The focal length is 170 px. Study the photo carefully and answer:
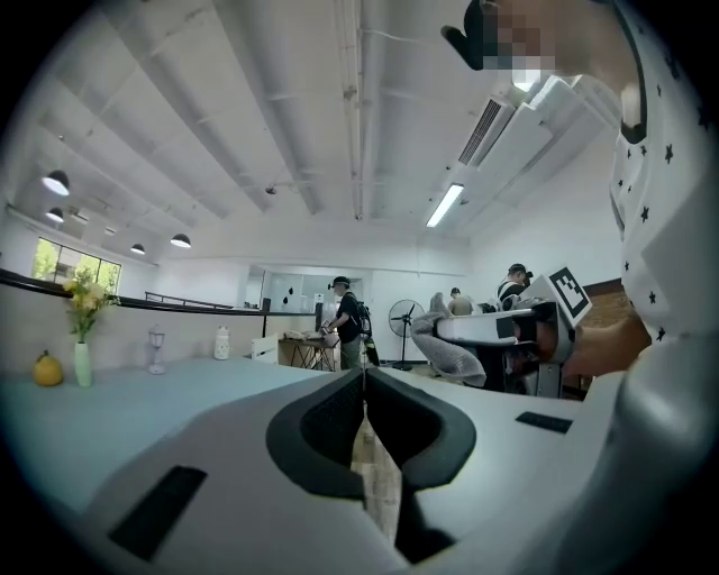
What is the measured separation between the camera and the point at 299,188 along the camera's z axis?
10.113 feet

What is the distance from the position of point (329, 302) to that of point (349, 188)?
133.72 inches

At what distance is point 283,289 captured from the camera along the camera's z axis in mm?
5195

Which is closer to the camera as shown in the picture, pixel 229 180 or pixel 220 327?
pixel 220 327

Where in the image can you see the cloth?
[453, 352]

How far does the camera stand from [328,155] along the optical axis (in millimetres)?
2455

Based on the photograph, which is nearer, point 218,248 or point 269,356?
point 269,356

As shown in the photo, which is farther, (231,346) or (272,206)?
(272,206)

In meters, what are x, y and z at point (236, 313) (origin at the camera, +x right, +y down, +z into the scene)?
(-0.868, 0.208, 1.024)

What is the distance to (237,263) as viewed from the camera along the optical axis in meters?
4.053

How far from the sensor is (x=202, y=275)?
3.776 m

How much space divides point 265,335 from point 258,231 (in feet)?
12.488

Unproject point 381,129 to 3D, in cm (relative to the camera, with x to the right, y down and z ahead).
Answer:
(29.3, -217.7, 188.0)

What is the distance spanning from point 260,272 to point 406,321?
4434 millimetres

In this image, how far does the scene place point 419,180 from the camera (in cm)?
273.9

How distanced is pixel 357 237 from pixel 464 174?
8.600 feet

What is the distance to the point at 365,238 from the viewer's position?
4.041 metres

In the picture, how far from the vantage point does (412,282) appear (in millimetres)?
3831
